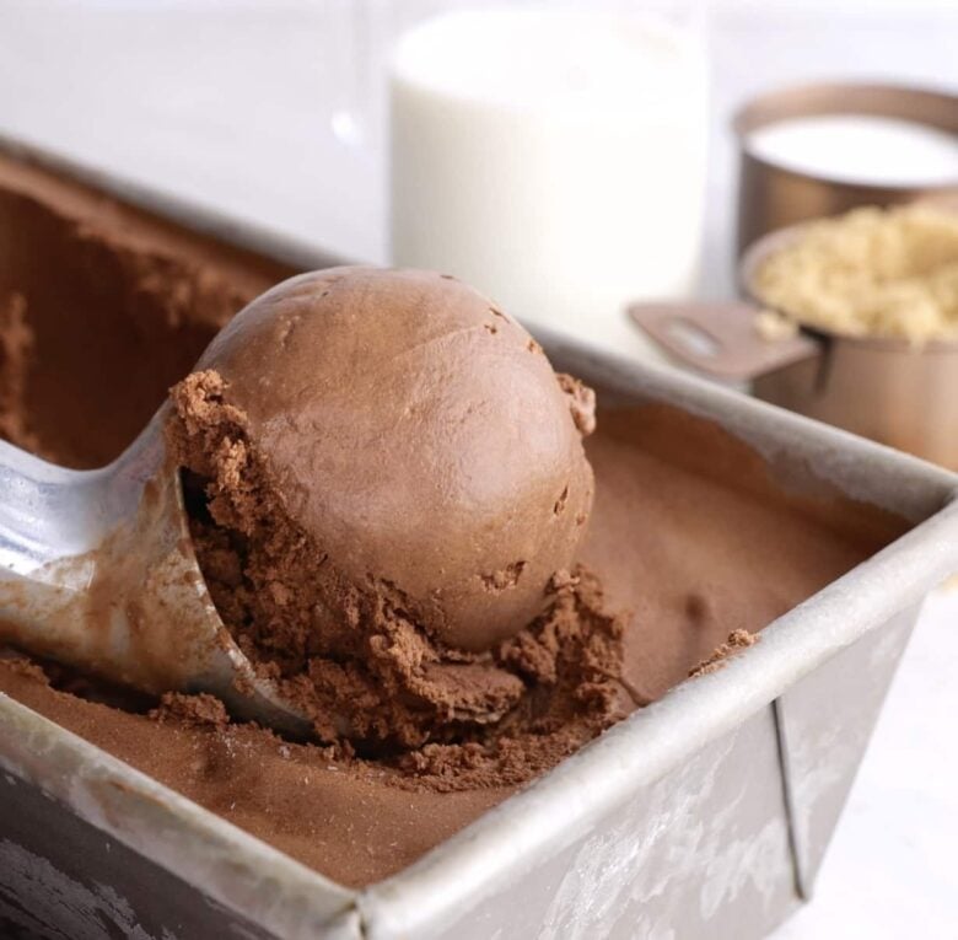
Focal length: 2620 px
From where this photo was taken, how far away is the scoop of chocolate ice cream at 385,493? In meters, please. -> 0.38 meters or so.
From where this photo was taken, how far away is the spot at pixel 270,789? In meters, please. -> 0.38 meters or so.
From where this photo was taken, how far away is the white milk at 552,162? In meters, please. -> 0.54 meters or so.
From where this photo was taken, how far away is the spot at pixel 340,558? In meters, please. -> 0.39 meters or so.
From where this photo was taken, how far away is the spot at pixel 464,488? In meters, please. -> 0.39 meters or so.
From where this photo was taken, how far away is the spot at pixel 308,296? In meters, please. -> 0.40 meters or so.
